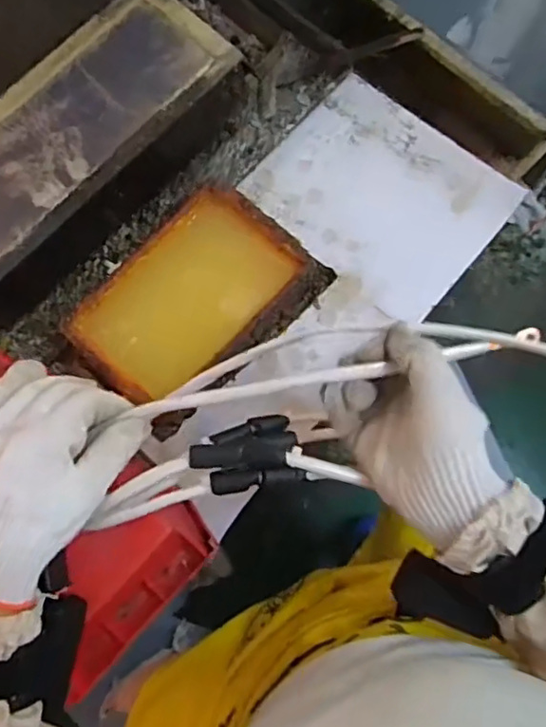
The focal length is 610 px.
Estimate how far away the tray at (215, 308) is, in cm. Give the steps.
Endpoints: (108, 387), (277, 225)
Real size ≈ 22.0 cm
Size in pixels = √((277 - 108)² + (387 - 225)²) = 234 px
Depth = focal length × real size / size in pixels = 610 × 22.0 / 234 = 57.4 cm
